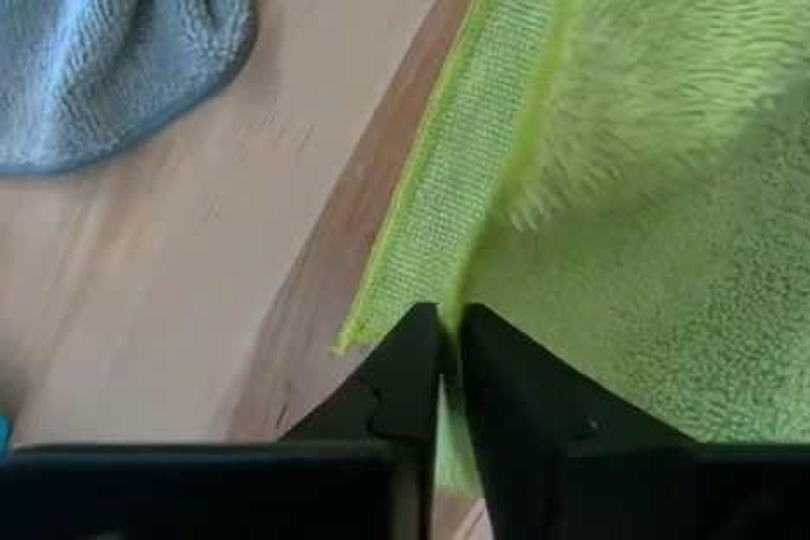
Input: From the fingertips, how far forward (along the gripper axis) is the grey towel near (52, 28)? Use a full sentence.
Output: Measured along the approach axis, the fingertips are short of the grey towel near (52, 28) by 10.0 cm.
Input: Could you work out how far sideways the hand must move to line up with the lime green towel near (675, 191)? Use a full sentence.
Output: Measured sideways from the fingers, the position of the lime green towel near (675, 191) is 5.9 cm right.
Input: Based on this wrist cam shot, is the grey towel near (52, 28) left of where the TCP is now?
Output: yes
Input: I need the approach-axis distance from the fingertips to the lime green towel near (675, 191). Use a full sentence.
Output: Measured along the approach axis, the fingertips are short of the lime green towel near (675, 191) by 4.1 cm.
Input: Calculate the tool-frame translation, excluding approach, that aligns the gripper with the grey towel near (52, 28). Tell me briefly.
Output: Move the gripper 12.8 cm left and 5.6 cm up.
